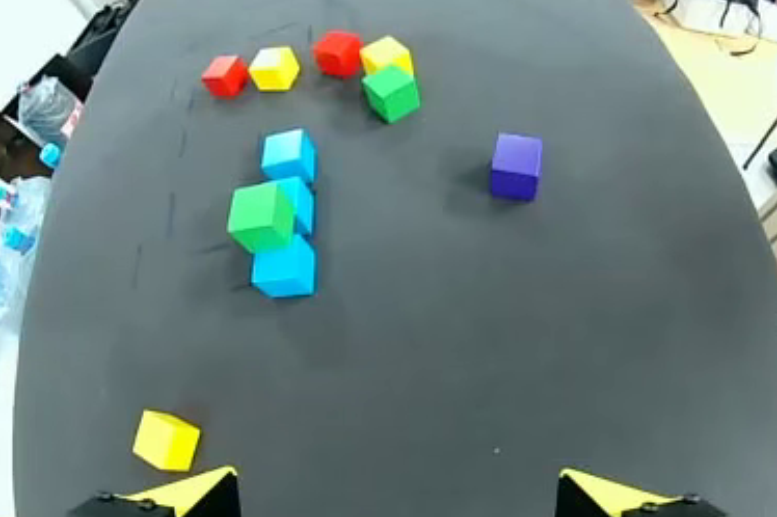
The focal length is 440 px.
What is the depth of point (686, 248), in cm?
24.5
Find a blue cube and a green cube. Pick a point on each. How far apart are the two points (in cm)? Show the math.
Blue cube: pixel (281, 270), depth ≈ 25.8 cm
Green cube: pixel (262, 208), depth ≈ 23.8 cm
Gap in the image plane ≈ 3.5 cm
Depth gap = 25.8 − 23.8 = 2.0 cm
Total distance = √(gap in the image plane² + depth gap²) = √(3.5² + 2.0²) = 4.0 cm
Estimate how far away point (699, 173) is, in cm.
25.8
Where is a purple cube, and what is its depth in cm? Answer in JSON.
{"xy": [516, 162], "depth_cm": 25.1}
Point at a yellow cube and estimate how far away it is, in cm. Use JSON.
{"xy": [165, 441], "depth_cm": 23.9}
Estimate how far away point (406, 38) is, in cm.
34.4
